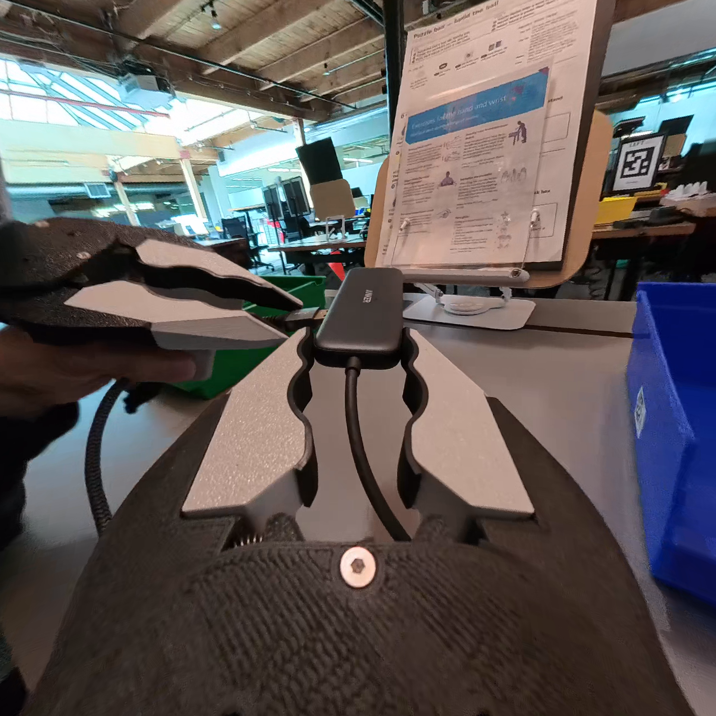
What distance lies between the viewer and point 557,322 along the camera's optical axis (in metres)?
0.501

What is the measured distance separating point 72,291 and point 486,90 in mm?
595

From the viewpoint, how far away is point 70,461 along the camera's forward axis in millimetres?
329

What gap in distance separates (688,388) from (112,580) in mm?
469

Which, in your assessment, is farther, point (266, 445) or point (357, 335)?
point (357, 335)

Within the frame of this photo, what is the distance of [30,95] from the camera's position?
4.231 meters

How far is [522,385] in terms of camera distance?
35.7 centimetres

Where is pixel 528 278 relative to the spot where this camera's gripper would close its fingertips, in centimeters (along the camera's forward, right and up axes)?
(26.4, 23.7, 9.6)

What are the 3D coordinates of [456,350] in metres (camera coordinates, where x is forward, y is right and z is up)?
(0.455, 0.149, 0.012)

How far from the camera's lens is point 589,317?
1.651 feet

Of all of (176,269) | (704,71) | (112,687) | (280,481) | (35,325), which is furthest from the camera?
(704,71)

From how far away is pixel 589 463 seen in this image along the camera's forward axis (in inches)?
9.77

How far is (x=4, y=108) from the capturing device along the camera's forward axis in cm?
422.9

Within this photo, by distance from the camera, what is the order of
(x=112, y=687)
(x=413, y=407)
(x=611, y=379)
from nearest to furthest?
(x=112, y=687) → (x=413, y=407) → (x=611, y=379)

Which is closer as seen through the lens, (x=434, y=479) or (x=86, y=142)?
(x=434, y=479)

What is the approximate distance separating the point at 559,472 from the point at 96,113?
7618mm

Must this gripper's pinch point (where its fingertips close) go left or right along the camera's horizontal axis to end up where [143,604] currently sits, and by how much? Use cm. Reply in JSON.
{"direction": "left", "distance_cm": 3.5}

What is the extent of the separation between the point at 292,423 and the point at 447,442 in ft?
0.135

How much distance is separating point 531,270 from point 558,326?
127 millimetres

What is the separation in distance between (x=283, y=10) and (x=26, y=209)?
16.153 feet

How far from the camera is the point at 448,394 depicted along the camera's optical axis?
0.302ft

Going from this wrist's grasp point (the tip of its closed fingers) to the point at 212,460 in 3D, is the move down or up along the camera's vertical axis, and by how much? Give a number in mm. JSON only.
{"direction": "down", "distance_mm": 39}

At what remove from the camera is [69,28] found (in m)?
3.698

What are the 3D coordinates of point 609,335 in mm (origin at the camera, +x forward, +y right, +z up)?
(444, 371, 33)

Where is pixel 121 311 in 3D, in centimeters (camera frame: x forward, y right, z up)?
(14.4, -11.3, 2.2)

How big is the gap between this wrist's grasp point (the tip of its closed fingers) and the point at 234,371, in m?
0.333

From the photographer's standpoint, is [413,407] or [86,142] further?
[86,142]
